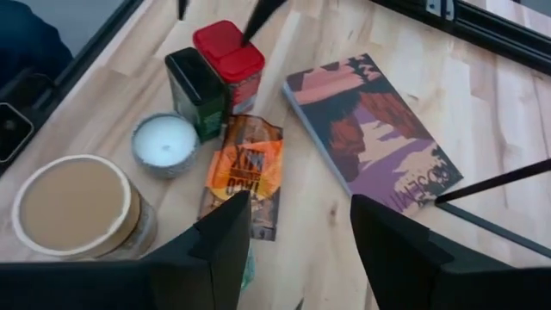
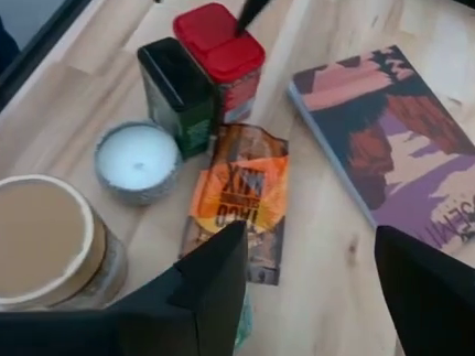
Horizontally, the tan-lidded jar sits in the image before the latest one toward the left.
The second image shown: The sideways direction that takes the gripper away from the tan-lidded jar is right.
